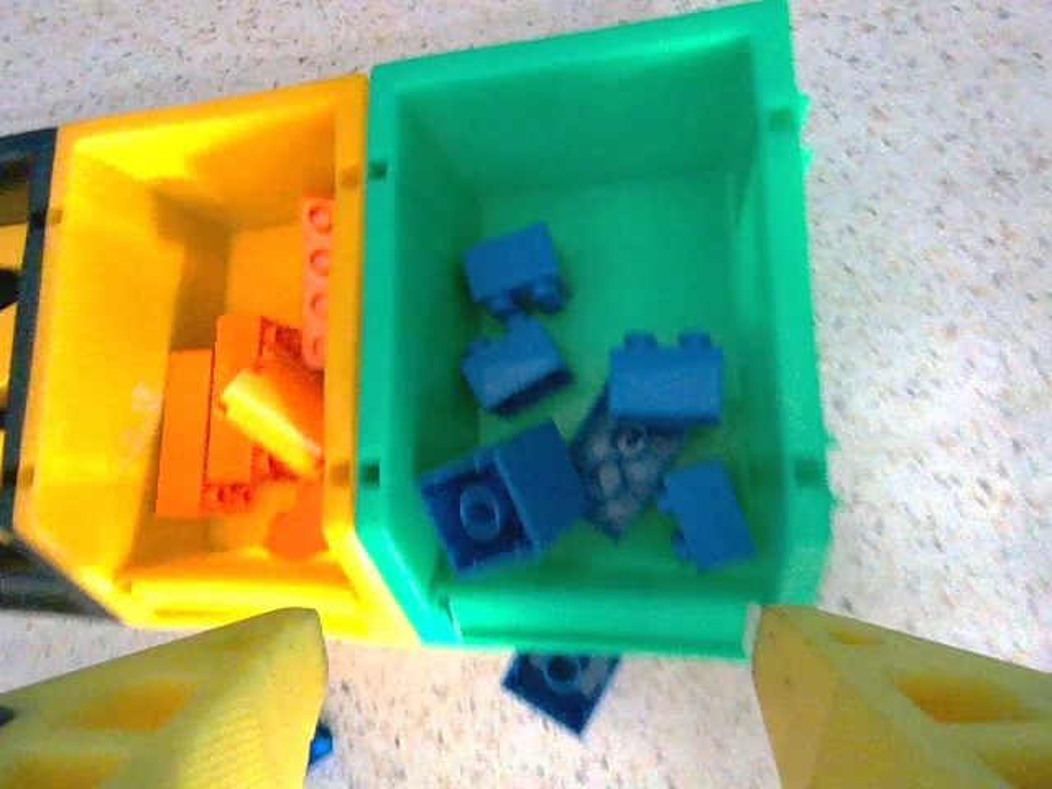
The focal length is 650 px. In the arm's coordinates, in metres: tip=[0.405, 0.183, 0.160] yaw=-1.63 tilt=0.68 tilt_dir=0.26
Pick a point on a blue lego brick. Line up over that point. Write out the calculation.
Blue lego brick: pixel (502, 502)
Going straight down, the gripper lands at: (626, 572)
Offset right in the image ≈ -0.031 m
Offset up in the image ≈ 0.022 m
Image right, in the arm's axes = (cos(yaw), sin(yaw)) = (cos(-1.63), sin(-1.63)) = (-0.059, -0.998)
Image up, in the arm's axes = (-sin(yaw), cos(yaw)) = (0.998, -0.059)
Move = offset right · image right + offset up · image up = -0.031 · (-0.059, -0.998) + 0.022 · (0.998, -0.059) = (0.024, 0.030) m
Goal = tip + move = (0.405, 0.183) + (0.024, 0.030) = (0.429, 0.213) m
Length of the move = √(0.024² + 0.030²) = 0.038 m
Lined up to begin with (within 0.02 m)? 0.038 ≥ 0.02, so no
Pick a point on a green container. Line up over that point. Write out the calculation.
Green container: pixel (645, 138)
Going straight down, the gripper lands at: (626, 572)
Offset right in the image ≈ 0.012 m
Offset up in the image ≈ 0.141 m
Image right, in the arm's axes = (cos(yaw), sin(yaw)) = (cos(-1.63), sin(-1.63)) = (-0.059, -0.998)
Image up, in the arm's axes = (-sin(yaw), cos(yaw)) = (0.998, -0.059)
Move = offset right · image right + offset up · image up = 0.012 · (-0.059, -0.998) + 0.141 · (0.998, -0.059) = (0.140, -0.020) m
Goal = tip + move = (0.405, 0.183) + (0.140, -0.020) = (0.545, 0.163) m
Length of the move = √(0.140² + (-0.020)²) = 0.141 m
Lined up to begin with (within 0.02 m)? 0.141 ≥ 0.02, so no
